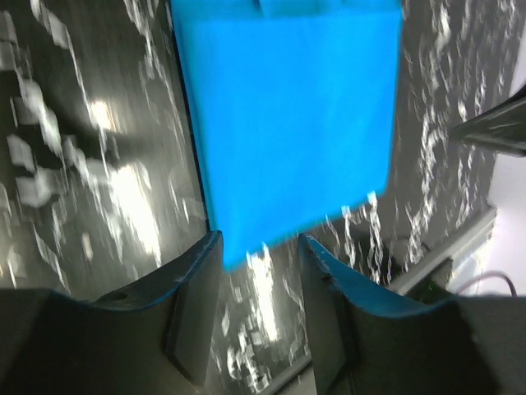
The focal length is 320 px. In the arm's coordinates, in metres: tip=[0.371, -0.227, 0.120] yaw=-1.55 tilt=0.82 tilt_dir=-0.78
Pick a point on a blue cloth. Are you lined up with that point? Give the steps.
Blue cloth: pixel (291, 80)
Going straight down, the gripper lands at: (168, 186)
Offset right in the image ~ 0.105 m
Offset up in the image ~ 0.075 m
Image right, in the arm's axes = (cos(yaw), sin(yaw)) = (cos(-1.55), sin(-1.55)) = (0.021, -1.000)
Image up, in the arm's axes = (-sin(yaw), cos(yaw)) = (1.000, 0.021)
Move = offset right * image right + offset up * image up = 0.105 * (0.021, -1.000) + 0.075 * (1.000, 0.021) = (0.077, -0.103) m
New position = tip + move = (0.371, -0.227) + (0.077, -0.103) = (0.448, -0.330) m
Distance to move = sqrt(0.077**2 + (-0.103)**2) = 0.129 m
Lined up (within 0.02 m)? 0.129 >= 0.02, so no
